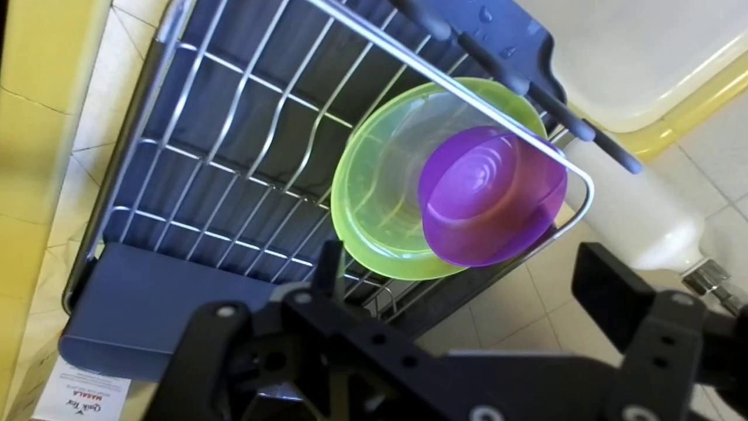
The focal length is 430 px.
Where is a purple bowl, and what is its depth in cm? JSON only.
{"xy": [491, 199], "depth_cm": 38.1}
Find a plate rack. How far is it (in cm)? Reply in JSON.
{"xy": [199, 123], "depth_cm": 32.8}
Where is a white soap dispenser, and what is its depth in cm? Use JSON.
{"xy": [648, 216], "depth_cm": 36.9}
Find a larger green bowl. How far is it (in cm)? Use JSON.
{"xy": [380, 182], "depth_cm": 35.7}
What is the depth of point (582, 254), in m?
0.154
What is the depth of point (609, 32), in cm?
49.4
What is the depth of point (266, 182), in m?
0.375
